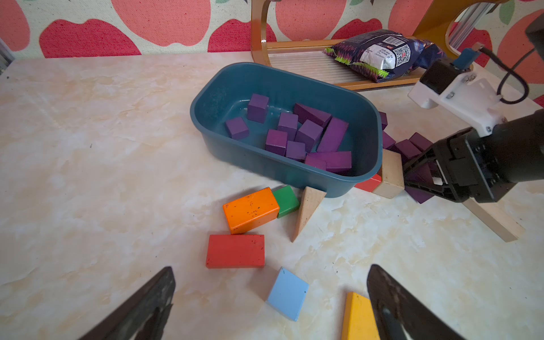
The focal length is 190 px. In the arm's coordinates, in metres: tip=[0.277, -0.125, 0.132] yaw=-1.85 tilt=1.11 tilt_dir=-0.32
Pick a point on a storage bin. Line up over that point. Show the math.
Storage bin: at (259, 161)
Where the gripper would land: (257, 295)
Error right in the image ≈ -0.004 m
Error up in the image ≈ 0.128 m
Image right, in the arm's axes = (cos(yaw), sin(yaw)) = (cos(-1.85), sin(-1.85)) = (-0.276, -0.961)
Image up, in the arm's axes = (-sin(yaw), cos(yaw)) = (0.961, -0.276)
Move = error right × image right + error up × image up = -0.004 × (-0.276, -0.961) + 0.128 × (0.961, -0.276) = (0.124, -0.031) m
Goal = tip + move = (0.277, -0.125) + (0.124, -0.031) = (0.401, -0.156) m
Distance to move = √(0.124² + (-0.031)²) = 0.128 m
Lined up to begin with (within 0.02 m)? 0.128 ≥ 0.02, so no
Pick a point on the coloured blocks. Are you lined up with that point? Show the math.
Coloured blocks: at (250, 210)
Where the gripper would land: (257, 295)
Error right in the image ≈ -0.013 m
Error up in the image ≈ 0.073 m
Image right, in the arm's axes = (cos(yaw), sin(yaw)) = (cos(-1.85), sin(-1.85)) = (-0.276, -0.961)
Image up, in the arm's axes = (-sin(yaw), cos(yaw)) = (0.961, -0.276)
Move = error right × image right + error up × image up = -0.013 × (-0.276, -0.961) + 0.073 × (0.961, -0.276) = (0.074, -0.008) m
Goal = tip + move = (0.277, -0.125) + (0.074, -0.008) = (0.351, -0.133) m
Distance to move = √(0.074² + (-0.008)²) = 0.074 m
Lined up (within 0.02 m)? 0.074 ≥ 0.02, so no
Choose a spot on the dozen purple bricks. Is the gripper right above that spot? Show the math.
Dozen purple bricks: at (309, 134)
Where the gripper would land: (257, 295)
Error right in the image ≈ 0.069 m
Error up in the image ≈ 0.189 m
Image right, in the arm's axes = (cos(yaw), sin(yaw)) = (cos(-1.85), sin(-1.85)) = (-0.276, -0.961)
Image up, in the arm's axes = (-sin(yaw), cos(yaw)) = (0.961, -0.276)
Move = error right × image right + error up × image up = 0.069 × (-0.276, -0.961) + 0.189 × (0.961, -0.276) = (0.163, -0.118) m
Goal = tip + move = (0.277, -0.125) + (0.163, -0.118) = (0.440, -0.243) m
Distance to move = √(0.163² + (-0.118)²) = 0.201 m
Lined up (within 0.02 m)? 0.201 ≥ 0.02, so no
